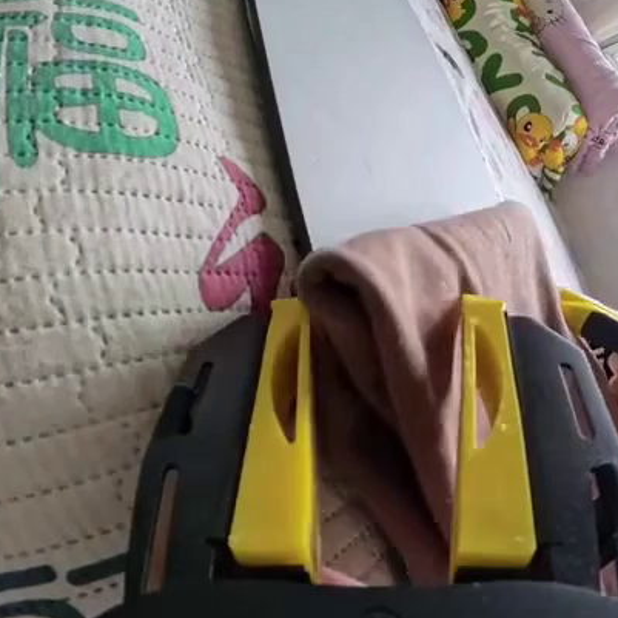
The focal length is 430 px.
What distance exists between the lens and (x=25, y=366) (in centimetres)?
12.2

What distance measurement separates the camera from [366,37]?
42.7 centimetres

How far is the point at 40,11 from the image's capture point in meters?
0.160

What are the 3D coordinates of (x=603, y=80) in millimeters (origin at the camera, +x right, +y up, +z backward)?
(1199, 964, -1369)

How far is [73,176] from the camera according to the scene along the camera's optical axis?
15.1 centimetres

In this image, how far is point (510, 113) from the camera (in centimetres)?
142.8

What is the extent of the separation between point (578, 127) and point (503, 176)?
99.5cm

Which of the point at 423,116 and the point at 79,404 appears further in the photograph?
the point at 423,116

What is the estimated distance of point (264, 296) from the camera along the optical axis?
0.205 meters

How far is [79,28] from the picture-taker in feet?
0.560

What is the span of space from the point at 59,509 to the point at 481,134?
0.935m

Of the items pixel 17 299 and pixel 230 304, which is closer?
pixel 17 299

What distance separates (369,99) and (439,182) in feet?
0.407

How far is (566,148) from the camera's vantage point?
1.546 m

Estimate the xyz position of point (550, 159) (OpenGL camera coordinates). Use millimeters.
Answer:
(1023, 646, -1588)

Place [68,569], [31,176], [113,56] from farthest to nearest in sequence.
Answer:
[113,56] → [31,176] → [68,569]

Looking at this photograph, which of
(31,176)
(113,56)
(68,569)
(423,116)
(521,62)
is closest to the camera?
(68,569)

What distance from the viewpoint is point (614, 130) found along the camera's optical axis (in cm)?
147.5

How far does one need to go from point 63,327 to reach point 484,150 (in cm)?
85.1

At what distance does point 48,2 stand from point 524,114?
5.467 feet

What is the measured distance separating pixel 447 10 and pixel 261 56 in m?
1.785

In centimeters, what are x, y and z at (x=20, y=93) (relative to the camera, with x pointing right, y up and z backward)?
(-12.3, 8.5, -14.6)

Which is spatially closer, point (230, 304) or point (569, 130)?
point (230, 304)
